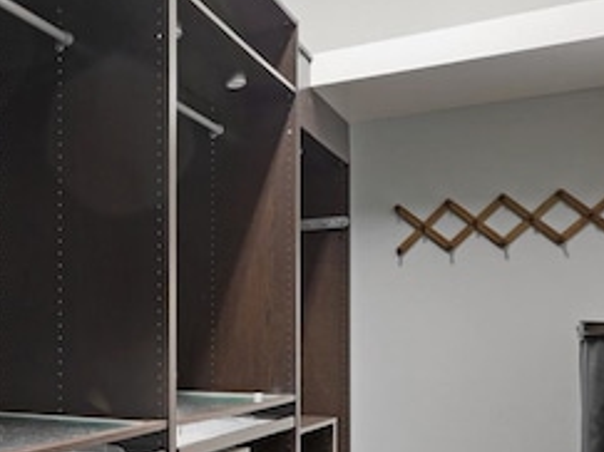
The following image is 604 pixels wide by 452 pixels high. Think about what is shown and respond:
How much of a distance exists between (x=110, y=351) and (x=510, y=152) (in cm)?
199

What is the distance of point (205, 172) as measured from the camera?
114 inches

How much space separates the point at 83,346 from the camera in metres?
1.90

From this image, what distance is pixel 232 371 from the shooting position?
2.74m

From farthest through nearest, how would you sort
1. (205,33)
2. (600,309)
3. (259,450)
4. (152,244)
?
(600,309) → (259,450) → (205,33) → (152,244)

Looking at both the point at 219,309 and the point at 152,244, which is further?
the point at 219,309

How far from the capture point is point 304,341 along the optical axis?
11.7 ft

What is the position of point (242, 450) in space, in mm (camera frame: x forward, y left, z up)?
(2232, 156, -606)

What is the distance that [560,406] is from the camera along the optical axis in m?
3.23

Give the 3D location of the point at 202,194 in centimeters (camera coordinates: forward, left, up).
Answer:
(289, 34, 11)

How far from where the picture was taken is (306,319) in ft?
11.7

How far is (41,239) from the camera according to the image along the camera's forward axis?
6.55ft

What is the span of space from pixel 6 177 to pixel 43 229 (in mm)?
182

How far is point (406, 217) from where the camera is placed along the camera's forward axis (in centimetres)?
346

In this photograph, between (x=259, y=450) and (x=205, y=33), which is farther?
(x=259, y=450)

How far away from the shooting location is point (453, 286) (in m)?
3.39

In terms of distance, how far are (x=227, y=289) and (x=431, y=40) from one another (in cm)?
101

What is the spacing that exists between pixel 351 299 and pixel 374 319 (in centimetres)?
12

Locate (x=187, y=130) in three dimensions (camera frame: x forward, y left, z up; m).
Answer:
(2.89, 0.39, 0.32)

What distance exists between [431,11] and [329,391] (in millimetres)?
1524

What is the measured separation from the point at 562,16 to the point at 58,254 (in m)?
1.69

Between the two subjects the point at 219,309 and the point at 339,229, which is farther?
the point at 339,229

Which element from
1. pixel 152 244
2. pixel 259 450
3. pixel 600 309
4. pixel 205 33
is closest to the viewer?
pixel 152 244
